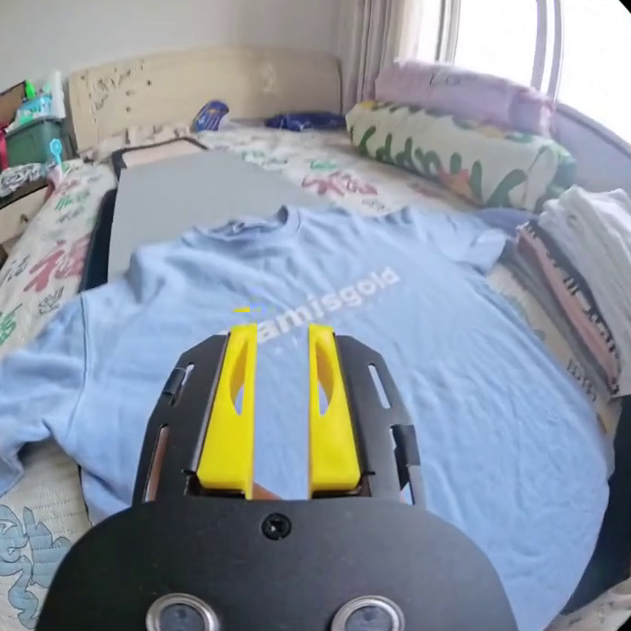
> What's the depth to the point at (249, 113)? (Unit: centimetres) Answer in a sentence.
Seen from the camera, the point at (249, 113) lies at a depth of 153.0 centimeters.
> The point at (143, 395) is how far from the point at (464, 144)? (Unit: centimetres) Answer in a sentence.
Between the point at (464, 144) and the point at (143, 395), the distance is 106.7 centimeters.
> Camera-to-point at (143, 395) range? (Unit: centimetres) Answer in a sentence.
The estimated depth of the point at (143, 395) from the camera is 20.8 centimeters.
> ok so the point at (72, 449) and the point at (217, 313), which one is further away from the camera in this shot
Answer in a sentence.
Out of the point at (72, 449) and the point at (217, 313), the one further from the camera is the point at (217, 313).
